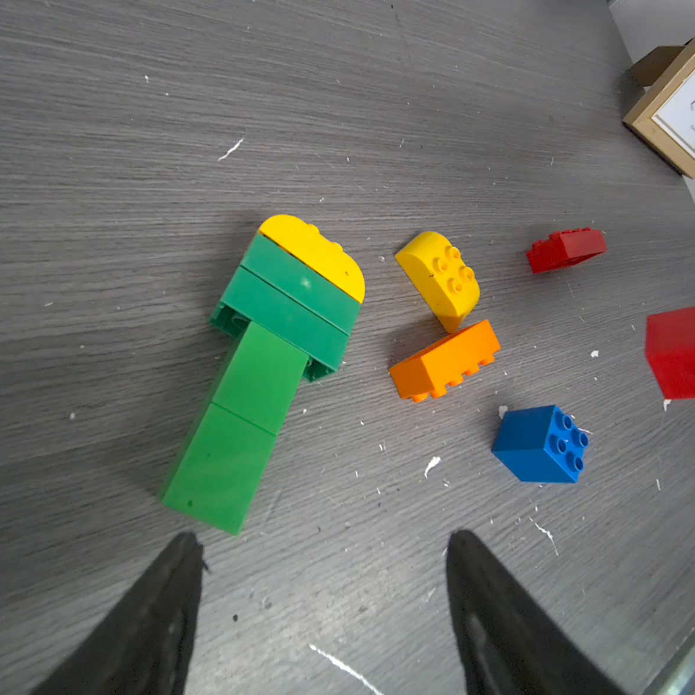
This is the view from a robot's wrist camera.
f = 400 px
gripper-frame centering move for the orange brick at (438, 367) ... 6.7 centimeters to the right, 2.6 centimeters down
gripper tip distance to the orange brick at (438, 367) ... 14.3 centimeters
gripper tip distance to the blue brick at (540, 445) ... 19.1 centimeters
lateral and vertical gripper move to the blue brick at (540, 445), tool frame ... 13.2 centimeters to the right, 7.3 centimeters down
